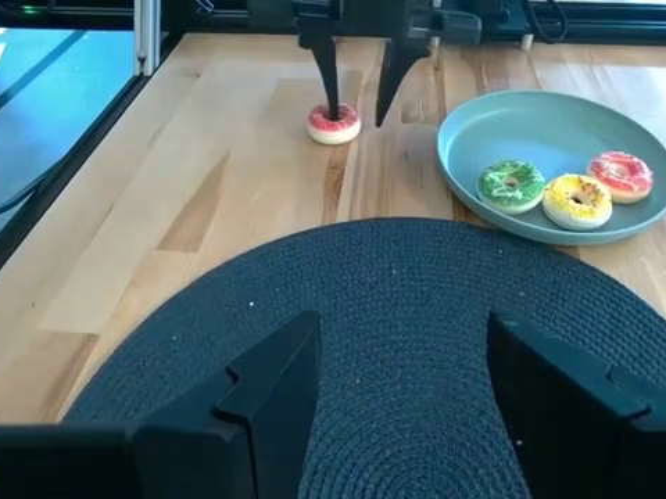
How far does the camera sit from the small yellow donut at pixel [577, 207] (centimeters)? 31.6
is the green donut at pixel [511, 180] thinner than 8.1 cm across Yes.
Before I do anything, I need to know how wide the small yellow donut at pixel [577, 207] is. I need it in centimeters. 4.7
What depth would a depth sensor at the camera report for the plate (centimeters)? 40.2
How far back from the lens is the cream donut at pixel [332, 132] (centimeters)? 38.8
